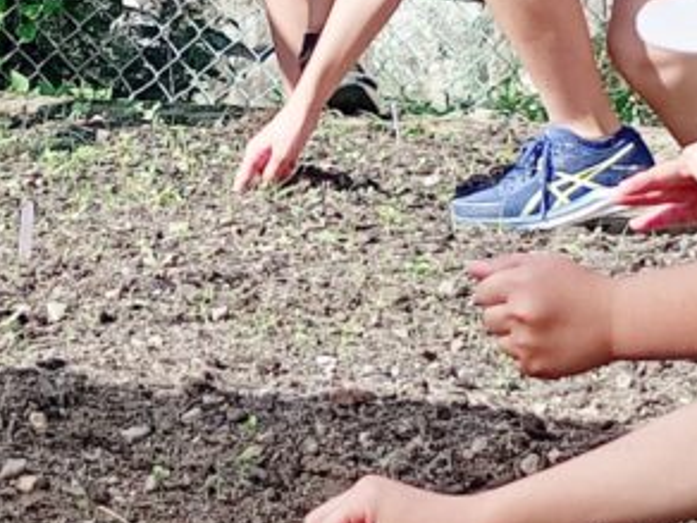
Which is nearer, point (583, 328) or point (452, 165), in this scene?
point (583, 328)

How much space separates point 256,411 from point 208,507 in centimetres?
45

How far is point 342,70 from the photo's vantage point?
4757mm

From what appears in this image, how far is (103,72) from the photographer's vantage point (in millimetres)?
7398

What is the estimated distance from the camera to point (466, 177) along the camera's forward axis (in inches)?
210

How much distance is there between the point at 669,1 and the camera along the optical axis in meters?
2.17

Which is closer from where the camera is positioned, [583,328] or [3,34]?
[583,328]

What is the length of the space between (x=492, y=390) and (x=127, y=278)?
0.86 m

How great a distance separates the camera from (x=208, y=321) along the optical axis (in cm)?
414

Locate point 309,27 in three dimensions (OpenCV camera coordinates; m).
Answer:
(-0.09, -0.55, 5.72)

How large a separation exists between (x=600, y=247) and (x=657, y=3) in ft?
8.29

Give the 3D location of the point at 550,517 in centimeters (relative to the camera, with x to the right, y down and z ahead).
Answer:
(22, 27, 258)

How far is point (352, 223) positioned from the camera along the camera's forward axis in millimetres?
4861

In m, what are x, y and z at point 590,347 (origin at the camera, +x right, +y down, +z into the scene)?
(0.27, 0.09, 2.66)

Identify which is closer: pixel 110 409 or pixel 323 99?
pixel 110 409

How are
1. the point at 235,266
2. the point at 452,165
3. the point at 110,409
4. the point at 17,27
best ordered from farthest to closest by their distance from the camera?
1. the point at 17,27
2. the point at 452,165
3. the point at 235,266
4. the point at 110,409

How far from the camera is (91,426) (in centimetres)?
345

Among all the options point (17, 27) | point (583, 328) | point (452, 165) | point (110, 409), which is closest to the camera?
point (583, 328)

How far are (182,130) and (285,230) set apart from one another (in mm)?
1046

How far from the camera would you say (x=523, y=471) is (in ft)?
10.8

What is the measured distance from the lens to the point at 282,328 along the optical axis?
161 inches

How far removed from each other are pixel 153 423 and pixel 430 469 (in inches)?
16.7

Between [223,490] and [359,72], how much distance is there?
3.55 metres
